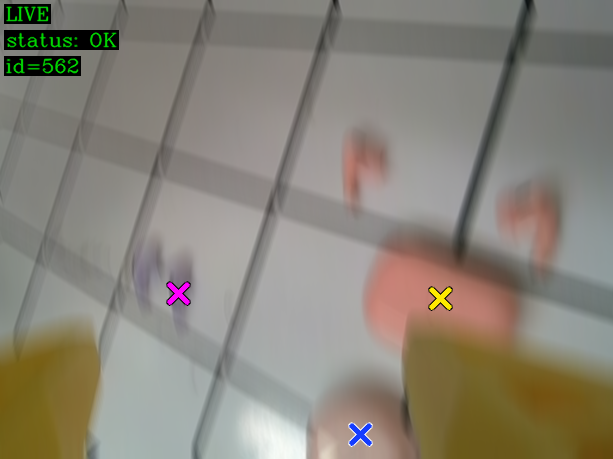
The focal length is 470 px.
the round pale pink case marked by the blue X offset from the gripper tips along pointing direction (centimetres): 6.4
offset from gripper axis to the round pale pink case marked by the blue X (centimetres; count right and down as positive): 5.0, 11.8
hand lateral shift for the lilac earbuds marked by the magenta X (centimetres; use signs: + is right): -4.0
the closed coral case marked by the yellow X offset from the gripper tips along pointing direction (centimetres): 8.3
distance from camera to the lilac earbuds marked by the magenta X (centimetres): 28.9
